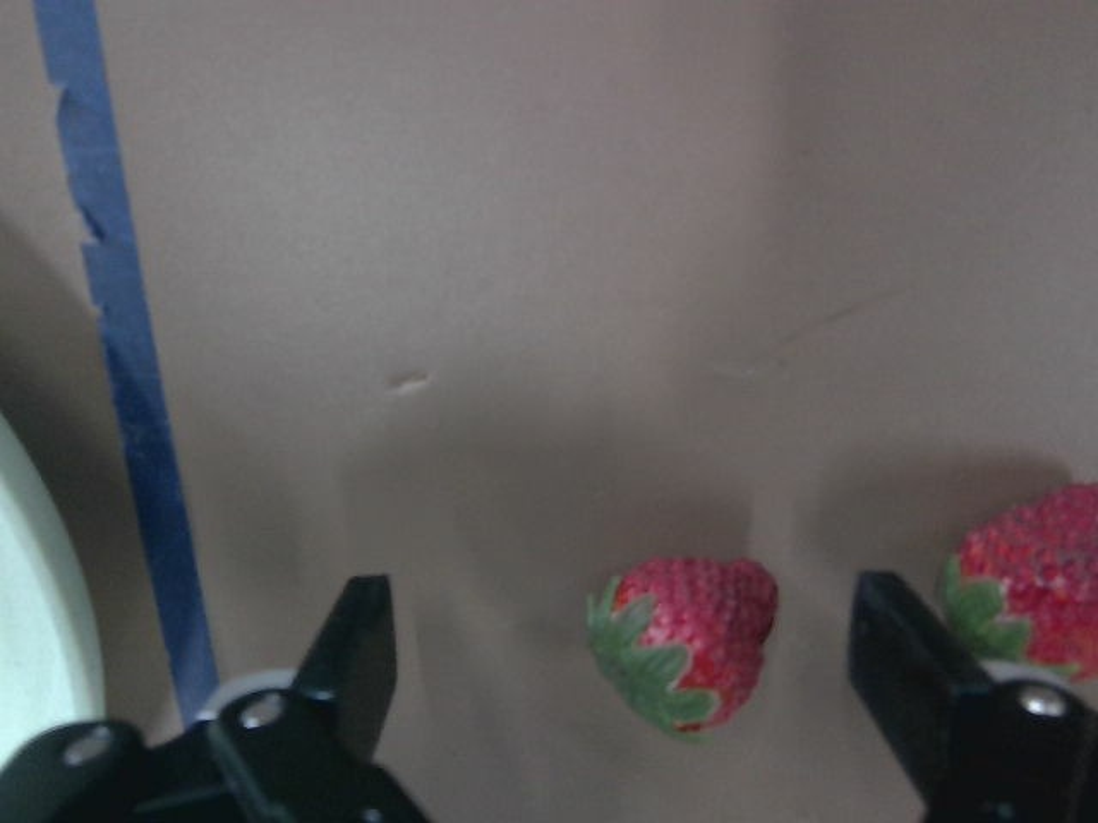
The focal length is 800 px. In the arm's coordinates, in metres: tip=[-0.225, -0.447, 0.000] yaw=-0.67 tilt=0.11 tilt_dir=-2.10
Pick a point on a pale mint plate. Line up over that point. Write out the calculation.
Pale mint plate: pixel (52, 664)
Going straight down, the gripper lands at: (620, 602)
Gap right in the picture ≈ -0.102 m
Gap up in the picture ≈ 0.001 m
Picture right, in the arm's axes = (cos(yaw), sin(yaw)) = (cos(-0.67), sin(-0.67)) = (0.784, -0.621)
Picture up, in the arm's axes = (-sin(yaw), cos(yaw)) = (0.621, 0.784)
Move = gap right * picture right + gap up * picture up = -0.102 * (0.784, -0.621) + 0.001 * (0.621, 0.784) = (-0.079, 0.064) m
Target = tip + move = (-0.225, -0.447) + (-0.079, 0.064) = (-0.304, -0.383) m
Distance to move = sqrt((-0.079)^2 + 0.064^2) = 0.102 m
Lined up to begin with (within 0.02 m)? 0.102 >= 0.02, so no
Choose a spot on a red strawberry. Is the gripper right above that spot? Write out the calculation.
Red strawberry: pixel (1019, 592)
Going straight down, the gripper lands at: (620, 602)
Gap right in the picture ≈ 0.065 m
Gap up in the picture ≈ 0.012 m
Picture right, in the arm's axes = (cos(yaw), sin(yaw)) = (cos(-0.67), sin(-0.67)) = (0.784, -0.621)
Picture up, in the arm's axes = (-sin(yaw), cos(yaw)) = (0.621, 0.784)
Move = gap right * picture right + gap up * picture up = 0.065 * (0.784, -0.621) + 0.012 * (0.621, 0.784) = (0.058, -0.031) m
Target = tip + move = (-0.225, -0.447) + (0.058, -0.031) = (-0.167, -0.478) m
Distance to move = sqrt(0.058^2 + (-0.031)^2) = 0.066 m
Lined up (within 0.02 m)? 0.066 >= 0.02, so no
